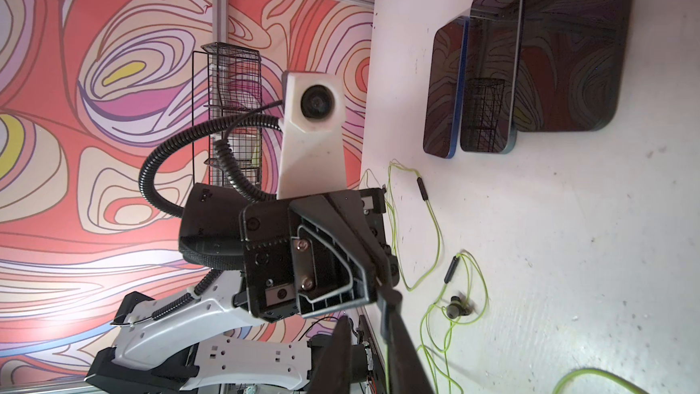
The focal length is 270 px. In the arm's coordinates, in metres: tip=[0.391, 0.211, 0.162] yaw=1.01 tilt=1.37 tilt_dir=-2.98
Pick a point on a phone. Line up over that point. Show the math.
Phone: pixel (446, 71)
Where the gripper would land: (657, 317)
Error right in the image ≈ -0.128 m
Error up in the image ≈ 0.245 m
Image right, in the arm's axes = (cos(yaw), sin(yaw)) = (cos(1.01), sin(1.01)) = (0.532, 0.847)
Image up, in the arm's axes = (-sin(yaw), cos(yaw)) = (-0.847, 0.532)
Move = error right × image right + error up × image up = -0.128 × (0.532, 0.847) + 0.245 × (-0.847, 0.532) = (-0.276, 0.022) m
Goal = tip + move = (0.391, 0.211) + (-0.276, 0.022) = (0.115, 0.233) m
Length of the move = √((-0.276)² + 0.022²) = 0.277 m
Lined up before the move (within 0.02 m)? 0.277 ≥ 0.02, so no
